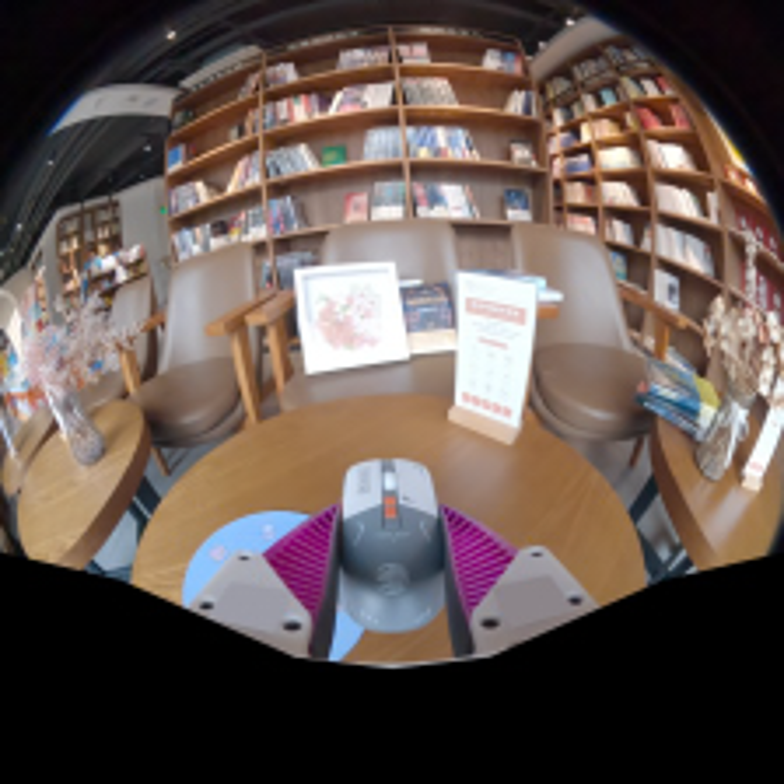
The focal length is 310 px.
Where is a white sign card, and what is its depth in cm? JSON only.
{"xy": [348, 313], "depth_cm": 82.1}
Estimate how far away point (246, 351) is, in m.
0.79
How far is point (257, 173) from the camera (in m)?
1.41
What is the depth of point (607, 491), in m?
0.30
